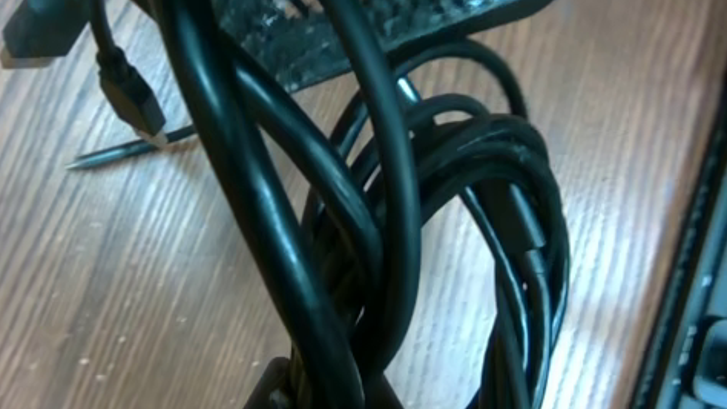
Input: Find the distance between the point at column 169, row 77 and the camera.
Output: I'd estimate 24 cm.
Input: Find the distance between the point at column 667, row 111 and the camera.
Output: I'd estimate 30 cm.
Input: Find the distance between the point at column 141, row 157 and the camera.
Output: I'd estimate 23 cm.
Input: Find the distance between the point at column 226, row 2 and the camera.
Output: I'd estimate 10 cm.
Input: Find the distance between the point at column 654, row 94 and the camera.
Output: I'd estimate 30 cm.
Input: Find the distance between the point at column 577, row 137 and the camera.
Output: I'd estimate 28 cm.
